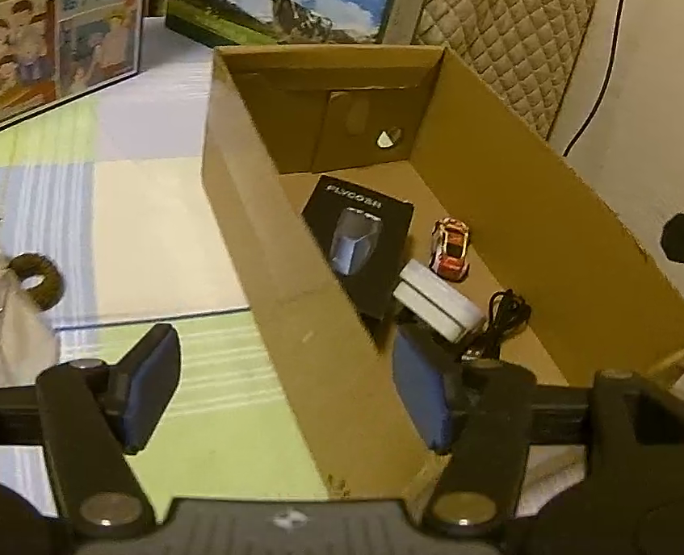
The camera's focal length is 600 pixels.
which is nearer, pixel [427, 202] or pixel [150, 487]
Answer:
Pixel [150, 487]
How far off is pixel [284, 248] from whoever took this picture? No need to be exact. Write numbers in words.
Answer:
Thirty-four centimetres
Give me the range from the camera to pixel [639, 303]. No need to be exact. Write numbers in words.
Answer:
Thirty-seven centimetres
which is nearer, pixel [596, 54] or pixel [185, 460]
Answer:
Pixel [185, 460]
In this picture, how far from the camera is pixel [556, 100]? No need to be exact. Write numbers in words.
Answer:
Ninety-six centimetres
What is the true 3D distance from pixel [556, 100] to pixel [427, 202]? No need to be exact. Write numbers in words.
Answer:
Fifty-four centimetres
